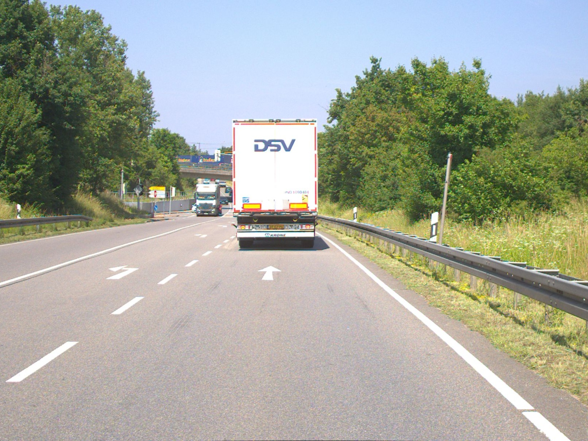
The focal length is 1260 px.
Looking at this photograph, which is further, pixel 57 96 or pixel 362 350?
pixel 57 96

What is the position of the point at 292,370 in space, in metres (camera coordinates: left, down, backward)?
(0.01, 1.32, -11.13)

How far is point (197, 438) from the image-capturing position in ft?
26.1

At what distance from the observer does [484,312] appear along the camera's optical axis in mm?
16114

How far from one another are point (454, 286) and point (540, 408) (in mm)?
12204

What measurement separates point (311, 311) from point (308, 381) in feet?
21.3

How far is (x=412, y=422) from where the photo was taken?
856 centimetres

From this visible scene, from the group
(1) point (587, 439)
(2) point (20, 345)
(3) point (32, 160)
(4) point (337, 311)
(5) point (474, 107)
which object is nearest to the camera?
(1) point (587, 439)

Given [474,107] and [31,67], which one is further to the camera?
[31,67]

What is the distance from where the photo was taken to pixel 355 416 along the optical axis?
28.7ft

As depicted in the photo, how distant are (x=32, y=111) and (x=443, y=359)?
192 ft

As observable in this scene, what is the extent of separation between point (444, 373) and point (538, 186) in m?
29.2

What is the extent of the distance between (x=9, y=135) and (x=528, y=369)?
5891 centimetres

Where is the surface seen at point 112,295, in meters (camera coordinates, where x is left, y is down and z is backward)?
(2.80, 1.15, -19.46)

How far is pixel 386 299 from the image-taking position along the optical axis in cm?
1911

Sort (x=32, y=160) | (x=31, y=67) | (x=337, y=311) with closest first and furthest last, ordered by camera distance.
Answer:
(x=337, y=311), (x=32, y=160), (x=31, y=67)

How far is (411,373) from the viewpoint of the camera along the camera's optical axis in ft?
35.8

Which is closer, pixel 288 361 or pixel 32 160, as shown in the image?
pixel 288 361

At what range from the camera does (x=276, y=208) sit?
1470 inches

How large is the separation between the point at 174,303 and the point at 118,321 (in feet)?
8.67

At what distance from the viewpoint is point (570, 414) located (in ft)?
28.9

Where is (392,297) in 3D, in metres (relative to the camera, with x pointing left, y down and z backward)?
(-1.52, 1.19, -19.48)

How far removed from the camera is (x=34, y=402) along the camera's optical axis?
9.33 metres
